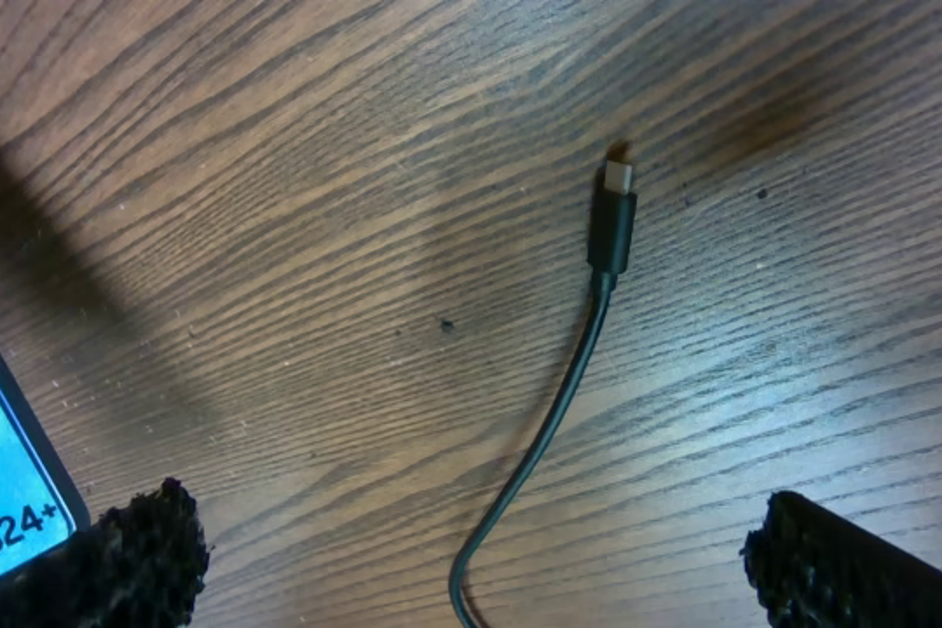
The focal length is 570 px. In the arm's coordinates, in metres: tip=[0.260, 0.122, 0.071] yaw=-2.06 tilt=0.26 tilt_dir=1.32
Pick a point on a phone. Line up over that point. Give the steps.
Phone: pixel (13, 511)
Spot straight below the gripper: (561, 304)
Gap right in the picture ≈ -0.157 m
Gap up in the picture ≈ -0.061 m
Picture right, in the arm's axes = (cos(yaw), sin(yaw)) = (cos(-2.06), sin(-2.06)) = (-0.470, -0.883)
Picture up, in the arm's axes = (-sin(yaw), cos(yaw)) = (0.883, -0.470)
Move = gap right × picture right + gap up × picture up = -0.157 × (-0.470, -0.883) + (-0.061) × (0.883, -0.470) = (0.020, 0.167) m
New position = tip + move = (0.260, 0.122) + (0.020, 0.167) = (0.280, 0.289) m
Distance to move = √(0.020² + 0.167²) = 0.168 m
Lined up before the move (within 0.02 m)? 0.168 ≥ 0.02, so no
